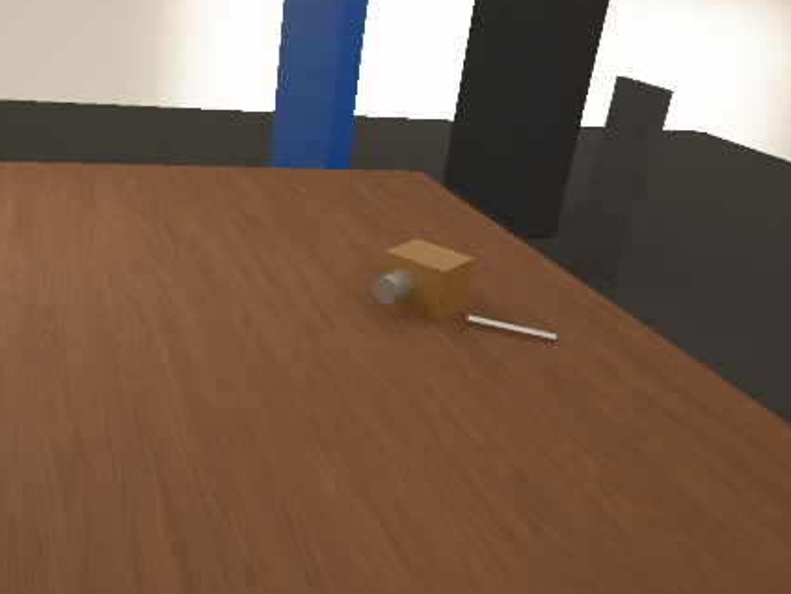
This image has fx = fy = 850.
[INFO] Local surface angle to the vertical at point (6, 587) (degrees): 90 deg
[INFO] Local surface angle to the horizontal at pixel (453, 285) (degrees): 90 deg
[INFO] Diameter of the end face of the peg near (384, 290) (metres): 0.03 metres
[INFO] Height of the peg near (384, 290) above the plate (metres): 0.03 metres
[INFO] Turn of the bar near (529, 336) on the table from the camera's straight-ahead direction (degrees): 81 deg
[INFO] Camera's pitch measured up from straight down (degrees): 68 deg
